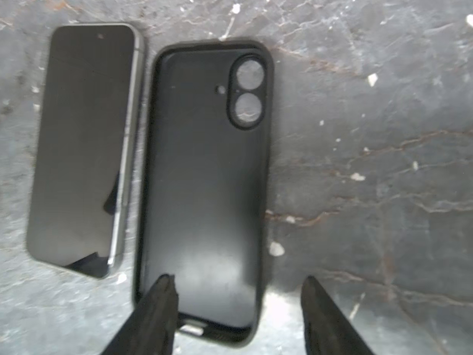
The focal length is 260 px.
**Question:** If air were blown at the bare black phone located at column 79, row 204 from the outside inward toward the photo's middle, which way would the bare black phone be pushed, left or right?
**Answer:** Right.

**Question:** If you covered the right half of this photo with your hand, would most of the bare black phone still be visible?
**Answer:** Yes.

